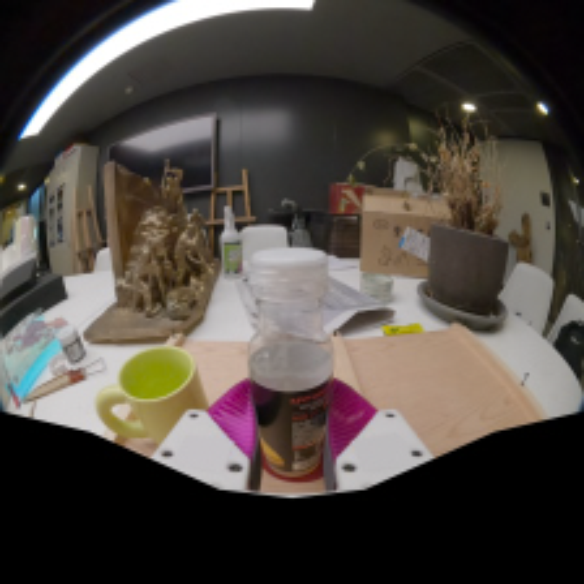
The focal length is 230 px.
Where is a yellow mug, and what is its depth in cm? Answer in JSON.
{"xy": [160, 384], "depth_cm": 19.6}
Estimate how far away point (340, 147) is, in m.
2.12
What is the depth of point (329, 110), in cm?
194.7
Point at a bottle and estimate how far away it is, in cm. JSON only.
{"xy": [290, 350], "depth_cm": 9.6}
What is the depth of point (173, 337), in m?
0.35
